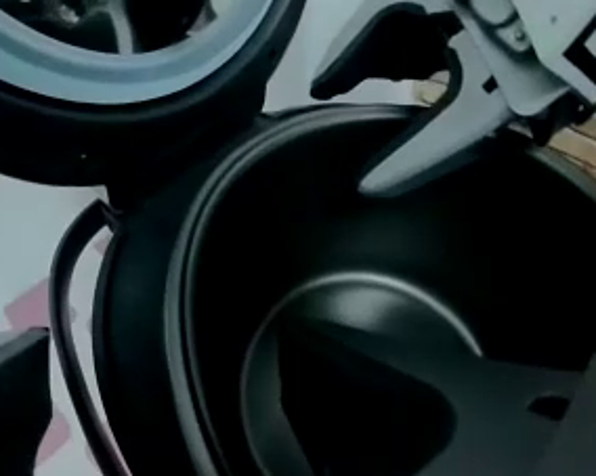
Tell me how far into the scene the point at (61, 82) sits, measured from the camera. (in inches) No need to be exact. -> 3 inches
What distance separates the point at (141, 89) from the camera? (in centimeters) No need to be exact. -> 11 centimeters
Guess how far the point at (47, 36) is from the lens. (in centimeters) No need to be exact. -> 6 centimeters
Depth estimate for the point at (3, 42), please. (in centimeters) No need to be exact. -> 5 centimeters
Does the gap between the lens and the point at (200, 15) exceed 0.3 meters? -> no
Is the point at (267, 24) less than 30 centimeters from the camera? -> yes
